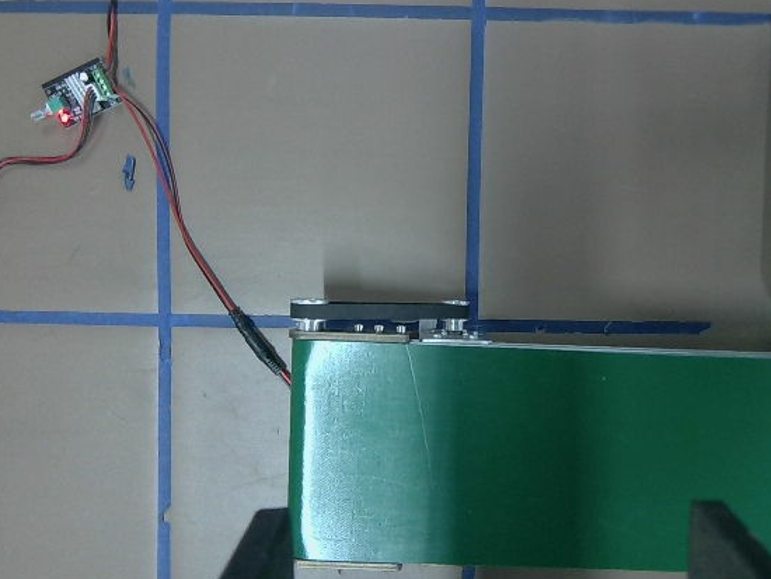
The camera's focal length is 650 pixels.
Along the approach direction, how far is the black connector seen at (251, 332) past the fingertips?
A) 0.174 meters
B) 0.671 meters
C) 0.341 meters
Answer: C
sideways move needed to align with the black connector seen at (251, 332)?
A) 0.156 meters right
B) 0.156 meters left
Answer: B
